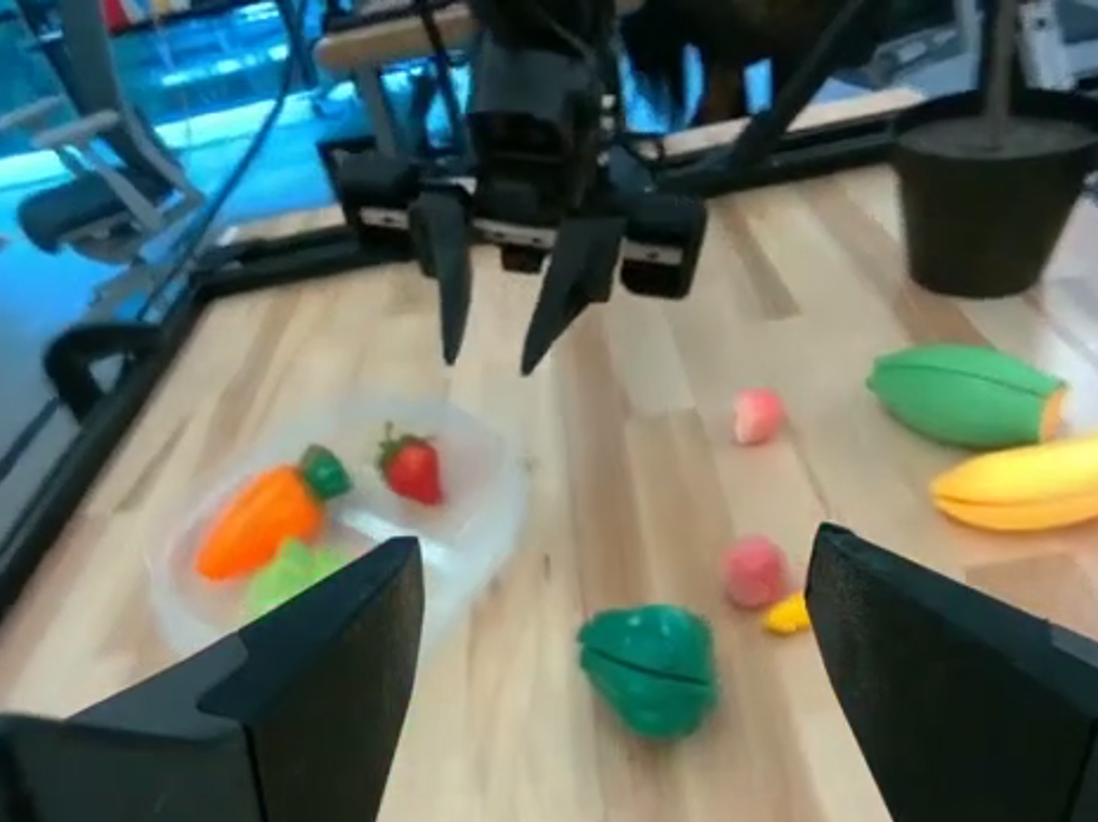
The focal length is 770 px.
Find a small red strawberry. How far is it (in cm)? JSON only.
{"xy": [407, 452], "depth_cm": 41.5}
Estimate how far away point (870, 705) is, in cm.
8.9
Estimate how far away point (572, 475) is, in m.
0.423
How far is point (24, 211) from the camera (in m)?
2.522
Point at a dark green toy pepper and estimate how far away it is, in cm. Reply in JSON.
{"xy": [643, 646], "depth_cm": 28.2}
